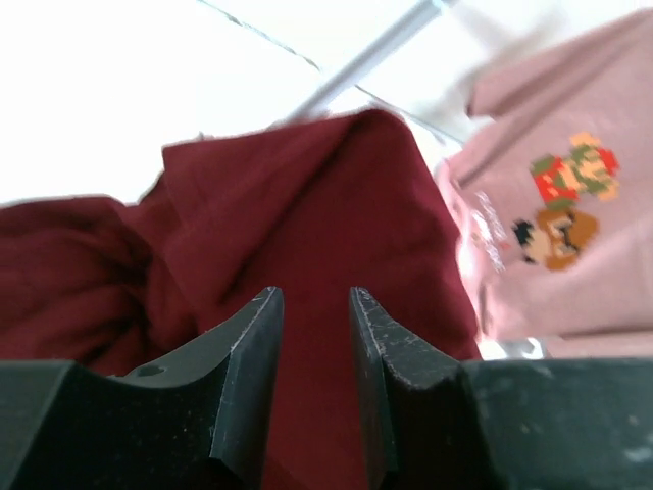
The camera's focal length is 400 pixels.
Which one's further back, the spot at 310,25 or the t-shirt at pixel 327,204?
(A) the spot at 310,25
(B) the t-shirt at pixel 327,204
(A)
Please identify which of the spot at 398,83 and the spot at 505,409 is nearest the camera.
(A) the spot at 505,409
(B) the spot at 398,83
(A)
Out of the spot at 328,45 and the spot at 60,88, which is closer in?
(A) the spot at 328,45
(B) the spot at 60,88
(B)
